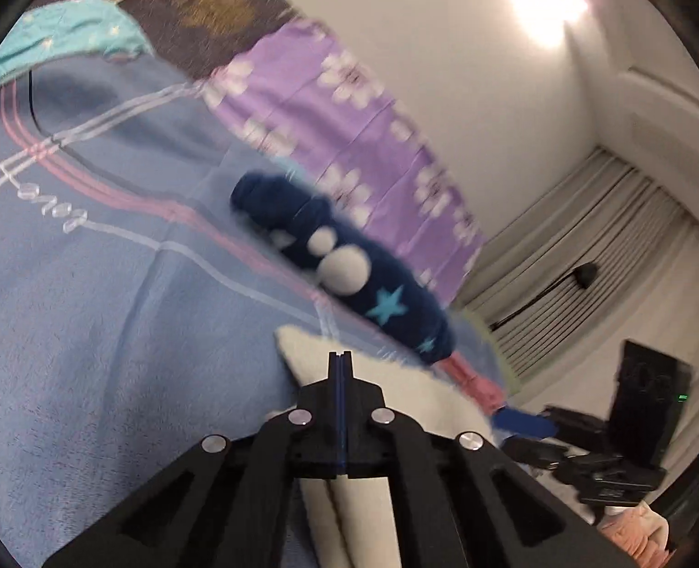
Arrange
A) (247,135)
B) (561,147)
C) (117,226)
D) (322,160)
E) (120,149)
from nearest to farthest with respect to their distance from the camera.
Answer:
1. (117,226)
2. (120,149)
3. (247,135)
4. (322,160)
5. (561,147)

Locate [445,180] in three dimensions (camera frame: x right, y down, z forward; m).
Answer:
(0.445, -0.478, 1.183)

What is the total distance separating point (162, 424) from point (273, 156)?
717 mm

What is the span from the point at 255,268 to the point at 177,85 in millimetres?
372

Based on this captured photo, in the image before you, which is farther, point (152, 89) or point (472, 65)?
point (472, 65)

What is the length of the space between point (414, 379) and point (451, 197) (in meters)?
1.159

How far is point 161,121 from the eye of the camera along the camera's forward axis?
0.253 metres

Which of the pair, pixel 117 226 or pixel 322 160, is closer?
pixel 117 226

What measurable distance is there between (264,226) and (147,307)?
0.192 metres

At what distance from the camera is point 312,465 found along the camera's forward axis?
0.065 m

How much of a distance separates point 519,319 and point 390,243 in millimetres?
932

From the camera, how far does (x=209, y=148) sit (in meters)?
0.369

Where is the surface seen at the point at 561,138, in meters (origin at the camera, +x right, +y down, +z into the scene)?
(1.403, -0.960, 1.267)

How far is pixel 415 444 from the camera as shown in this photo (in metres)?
0.067

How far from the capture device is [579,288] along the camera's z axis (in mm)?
1183

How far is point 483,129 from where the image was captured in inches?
45.79

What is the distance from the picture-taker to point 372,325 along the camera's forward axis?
1.201ft

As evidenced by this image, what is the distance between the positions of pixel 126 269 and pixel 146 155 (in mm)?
182

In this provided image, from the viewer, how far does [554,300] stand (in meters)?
1.278

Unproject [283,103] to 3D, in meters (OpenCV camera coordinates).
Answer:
(-0.195, -0.544, 0.704)

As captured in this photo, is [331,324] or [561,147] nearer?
[331,324]

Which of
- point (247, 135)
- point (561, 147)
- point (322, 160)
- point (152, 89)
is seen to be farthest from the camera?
point (561, 147)

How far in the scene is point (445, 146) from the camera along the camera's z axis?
117.4 centimetres
